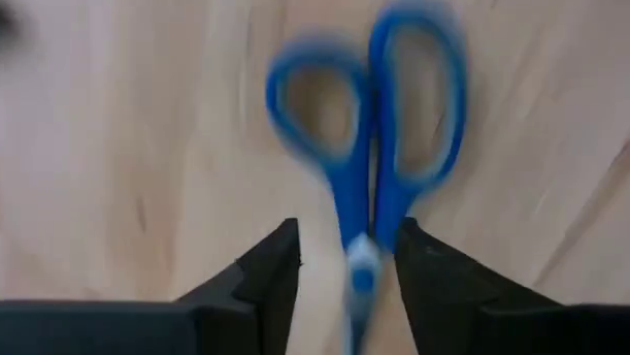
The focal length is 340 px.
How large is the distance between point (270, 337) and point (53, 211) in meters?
0.157

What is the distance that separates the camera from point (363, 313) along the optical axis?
177 mm

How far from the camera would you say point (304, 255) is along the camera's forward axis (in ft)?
0.543

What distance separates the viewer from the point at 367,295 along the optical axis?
0.172 metres

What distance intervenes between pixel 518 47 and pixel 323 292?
0.140m

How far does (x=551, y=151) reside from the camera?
0.457 ft

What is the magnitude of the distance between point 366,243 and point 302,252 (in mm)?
34

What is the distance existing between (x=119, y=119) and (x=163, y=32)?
43mm

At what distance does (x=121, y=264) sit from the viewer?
0.574ft

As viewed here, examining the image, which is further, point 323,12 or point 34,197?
point 34,197

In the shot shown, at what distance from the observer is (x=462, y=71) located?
0.130 m

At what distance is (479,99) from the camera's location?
0.134m

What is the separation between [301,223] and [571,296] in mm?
142

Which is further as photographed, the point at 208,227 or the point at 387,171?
the point at 208,227

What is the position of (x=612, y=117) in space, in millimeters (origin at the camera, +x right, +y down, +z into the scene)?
(121, -25, 133)

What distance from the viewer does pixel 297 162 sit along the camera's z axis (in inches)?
5.79

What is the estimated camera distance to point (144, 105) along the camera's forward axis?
0.471 feet

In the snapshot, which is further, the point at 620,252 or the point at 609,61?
the point at 620,252

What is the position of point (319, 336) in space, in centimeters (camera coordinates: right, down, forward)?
(0.2, 8.9, 18.5)

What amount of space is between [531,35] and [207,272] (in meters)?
0.178

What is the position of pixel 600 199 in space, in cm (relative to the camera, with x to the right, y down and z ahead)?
(12.8, 1.0, 14.6)
